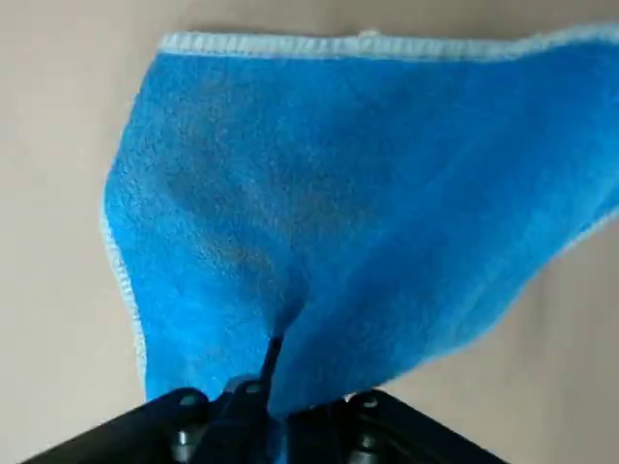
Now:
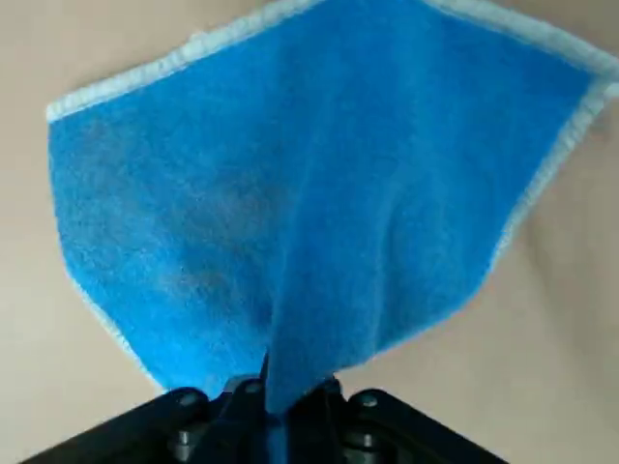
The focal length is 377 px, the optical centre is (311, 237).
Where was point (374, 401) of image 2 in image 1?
on the gripper
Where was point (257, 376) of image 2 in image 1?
on the gripper
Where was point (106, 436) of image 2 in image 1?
on the gripper
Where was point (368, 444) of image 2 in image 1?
on the gripper
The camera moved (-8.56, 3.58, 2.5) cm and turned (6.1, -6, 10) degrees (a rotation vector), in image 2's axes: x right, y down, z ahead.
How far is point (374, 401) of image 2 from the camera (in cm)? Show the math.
In image 1: it moves with the camera, so can't triangulate
Depth by eye ≈ 10.2 cm
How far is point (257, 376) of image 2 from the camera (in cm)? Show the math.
In image 1: it moves with the camera, so can't triangulate
Depth by eye ≈ 12.4 cm
